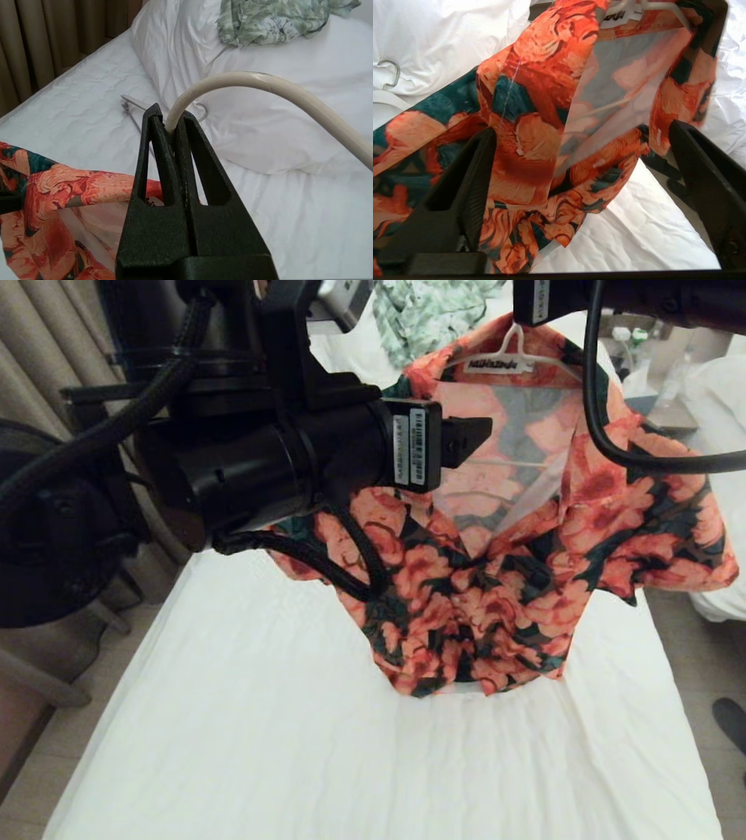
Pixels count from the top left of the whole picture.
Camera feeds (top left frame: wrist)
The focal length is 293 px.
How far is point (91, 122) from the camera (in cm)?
102.3
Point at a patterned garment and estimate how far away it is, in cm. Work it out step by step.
Position in the image: (278, 3)
Endpoints: (221, 4), (360, 4)
Apparent size = 360 − 221 = 139 px
Actual size ≈ 42.6 cm
Depth = focal length × actual size / apparent size = 293 × 42.6 / 139 = 89.8 cm
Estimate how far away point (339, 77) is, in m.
0.870
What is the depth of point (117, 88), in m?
1.143
